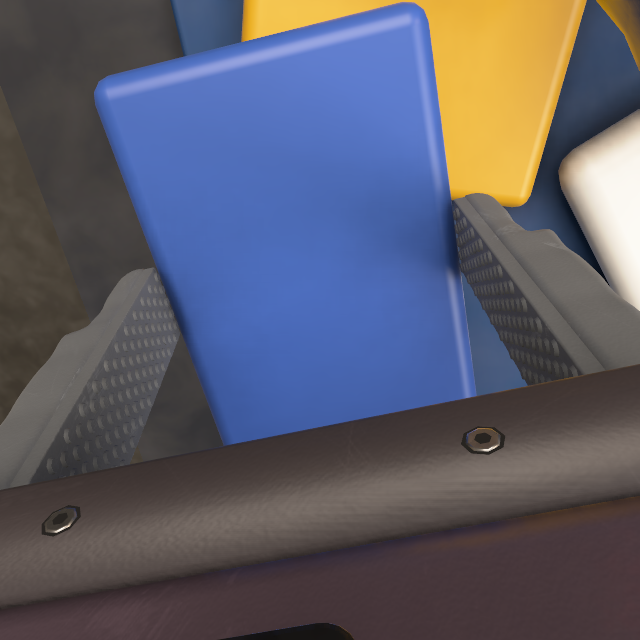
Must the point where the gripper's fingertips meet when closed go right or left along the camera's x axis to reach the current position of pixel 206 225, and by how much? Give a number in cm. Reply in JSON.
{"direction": "left", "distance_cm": 2.9}

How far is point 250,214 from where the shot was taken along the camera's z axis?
6.76 inches

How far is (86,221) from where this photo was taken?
0.938 ft

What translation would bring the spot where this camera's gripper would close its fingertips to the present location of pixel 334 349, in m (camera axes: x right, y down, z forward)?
(0.008, 0.025, 0.007)

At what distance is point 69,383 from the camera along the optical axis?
0.127 m

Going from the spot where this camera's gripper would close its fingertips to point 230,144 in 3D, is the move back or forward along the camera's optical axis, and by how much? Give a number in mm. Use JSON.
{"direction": "back", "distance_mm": 22}

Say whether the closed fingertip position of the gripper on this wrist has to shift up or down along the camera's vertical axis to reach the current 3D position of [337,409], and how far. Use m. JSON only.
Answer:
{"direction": "down", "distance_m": 0.045}

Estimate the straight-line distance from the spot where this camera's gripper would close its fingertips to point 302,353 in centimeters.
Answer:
2.7

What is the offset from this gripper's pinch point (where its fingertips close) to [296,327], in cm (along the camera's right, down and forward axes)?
(-0.4, 1.8, 0.3)

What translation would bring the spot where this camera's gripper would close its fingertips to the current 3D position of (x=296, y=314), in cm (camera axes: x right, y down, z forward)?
(-0.4, 1.4, 0.1)

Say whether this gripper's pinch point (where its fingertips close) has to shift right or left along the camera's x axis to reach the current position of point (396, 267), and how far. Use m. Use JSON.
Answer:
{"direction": "right", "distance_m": 0.026}

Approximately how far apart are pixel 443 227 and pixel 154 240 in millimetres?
83

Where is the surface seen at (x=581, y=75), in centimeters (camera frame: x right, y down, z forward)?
(10.9, -10.2, 25.3)

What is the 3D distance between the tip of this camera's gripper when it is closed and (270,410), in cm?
5.1

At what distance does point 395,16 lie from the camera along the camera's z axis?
0.150 m

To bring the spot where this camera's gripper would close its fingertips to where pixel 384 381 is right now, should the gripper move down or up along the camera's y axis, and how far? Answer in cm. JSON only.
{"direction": "down", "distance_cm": 3.5}

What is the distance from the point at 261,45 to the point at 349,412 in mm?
115

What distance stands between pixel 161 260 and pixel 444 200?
0.274 feet

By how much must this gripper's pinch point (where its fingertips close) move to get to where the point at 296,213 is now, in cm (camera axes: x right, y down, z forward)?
(-0.4, -1.5, -1.3)

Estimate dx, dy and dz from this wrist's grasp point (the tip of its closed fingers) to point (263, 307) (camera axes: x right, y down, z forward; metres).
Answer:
(-0.014, 0.012, 0.000)
